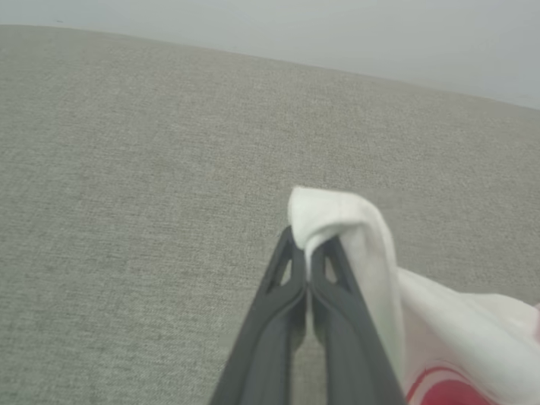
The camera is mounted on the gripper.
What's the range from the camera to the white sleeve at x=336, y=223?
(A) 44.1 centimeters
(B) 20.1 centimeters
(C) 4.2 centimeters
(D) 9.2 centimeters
(D) 9.2 centimeters

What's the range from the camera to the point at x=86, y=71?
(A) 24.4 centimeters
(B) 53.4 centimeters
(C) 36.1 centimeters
(C) 36.1 centimeters

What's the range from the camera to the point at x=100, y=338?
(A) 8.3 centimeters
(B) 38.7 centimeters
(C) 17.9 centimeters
(C) 17.9 centimeters

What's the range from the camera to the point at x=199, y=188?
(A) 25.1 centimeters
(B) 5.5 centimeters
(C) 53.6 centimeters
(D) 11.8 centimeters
(A) 25.1 centimeters

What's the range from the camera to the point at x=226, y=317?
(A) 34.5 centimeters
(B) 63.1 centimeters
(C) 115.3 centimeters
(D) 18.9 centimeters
(D) 18.9 centimeters

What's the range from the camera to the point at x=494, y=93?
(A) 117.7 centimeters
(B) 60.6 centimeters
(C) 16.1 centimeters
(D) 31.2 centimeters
(B) 60.6 centimeters

